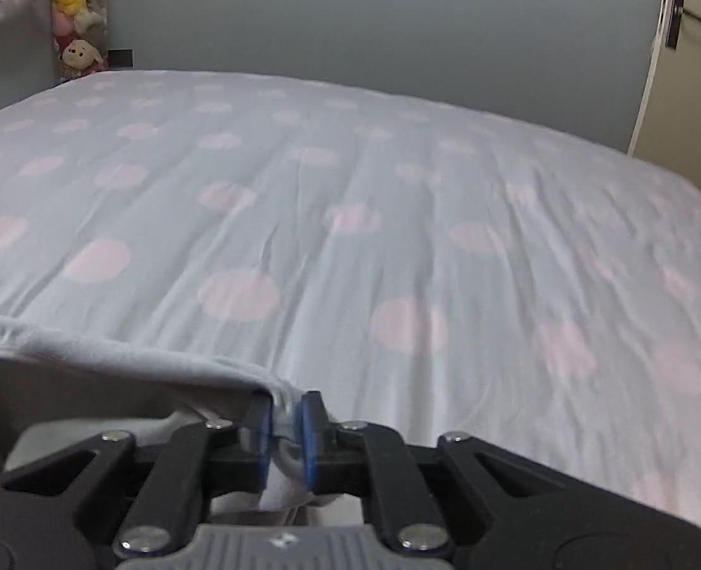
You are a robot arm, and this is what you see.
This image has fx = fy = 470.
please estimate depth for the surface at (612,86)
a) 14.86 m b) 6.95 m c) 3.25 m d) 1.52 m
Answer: d
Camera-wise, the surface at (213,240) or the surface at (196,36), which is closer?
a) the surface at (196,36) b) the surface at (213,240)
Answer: b
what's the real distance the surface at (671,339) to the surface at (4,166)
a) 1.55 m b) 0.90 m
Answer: b
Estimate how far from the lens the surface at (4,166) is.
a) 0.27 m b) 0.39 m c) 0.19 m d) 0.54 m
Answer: d
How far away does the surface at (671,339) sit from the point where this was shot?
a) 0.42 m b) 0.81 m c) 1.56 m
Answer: a
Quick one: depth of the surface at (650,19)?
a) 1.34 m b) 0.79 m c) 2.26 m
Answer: a
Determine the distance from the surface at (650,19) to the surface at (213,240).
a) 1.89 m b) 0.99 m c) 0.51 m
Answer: a
